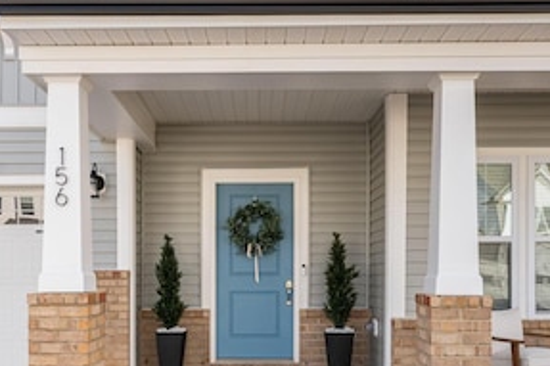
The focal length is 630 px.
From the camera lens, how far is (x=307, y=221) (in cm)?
690

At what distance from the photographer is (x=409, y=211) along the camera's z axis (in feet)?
19.4

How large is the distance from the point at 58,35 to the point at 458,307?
10.6ft

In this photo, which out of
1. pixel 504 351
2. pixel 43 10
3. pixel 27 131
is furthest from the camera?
pixel 27 131

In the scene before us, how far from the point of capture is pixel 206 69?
14.6ft

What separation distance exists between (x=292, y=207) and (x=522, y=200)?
7.68 ft

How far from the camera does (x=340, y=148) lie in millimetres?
7026

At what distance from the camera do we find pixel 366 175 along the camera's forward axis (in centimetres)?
694

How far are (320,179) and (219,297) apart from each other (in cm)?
172

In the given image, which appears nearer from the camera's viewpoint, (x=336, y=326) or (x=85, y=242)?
(x=85, y=242)

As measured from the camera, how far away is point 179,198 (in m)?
6.95

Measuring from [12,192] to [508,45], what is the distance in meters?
4.91

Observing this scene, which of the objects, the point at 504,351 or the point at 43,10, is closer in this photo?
the point at 43,10

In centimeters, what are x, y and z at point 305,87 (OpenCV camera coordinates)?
(22, -69, 477)

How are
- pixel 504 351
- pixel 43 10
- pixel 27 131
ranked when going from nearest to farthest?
pixel 43 10 < pixel 504 351 < pixel 27 131

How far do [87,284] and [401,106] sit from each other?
3315 millimetres

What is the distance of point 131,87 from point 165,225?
2.46 metres

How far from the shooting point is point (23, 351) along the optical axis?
634 centimetres

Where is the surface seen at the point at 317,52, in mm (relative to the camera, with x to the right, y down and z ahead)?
(281, -869, 4415)

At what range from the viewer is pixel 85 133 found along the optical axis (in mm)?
4556

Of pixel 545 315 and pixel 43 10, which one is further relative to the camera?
pixel 545 315

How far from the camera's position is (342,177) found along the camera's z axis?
6.99 meters

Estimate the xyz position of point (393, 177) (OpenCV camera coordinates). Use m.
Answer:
(1.10, -0.04, 5.95)
